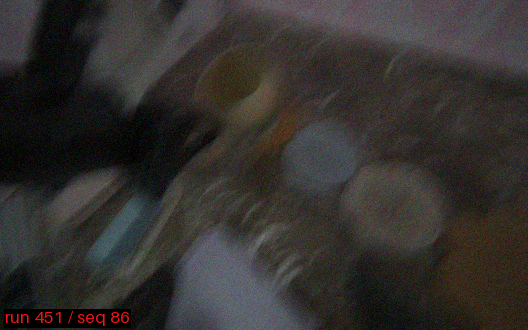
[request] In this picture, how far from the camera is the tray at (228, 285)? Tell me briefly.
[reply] About 24.5 centimeters.
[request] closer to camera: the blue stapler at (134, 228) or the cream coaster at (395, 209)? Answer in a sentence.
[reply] It's the cream coaster.
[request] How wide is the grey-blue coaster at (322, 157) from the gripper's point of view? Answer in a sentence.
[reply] That'd be about 10.8 centimeters.
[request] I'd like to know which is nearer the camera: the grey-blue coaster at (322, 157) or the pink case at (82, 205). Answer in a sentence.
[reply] The grey-blue coaster is the nearer one.
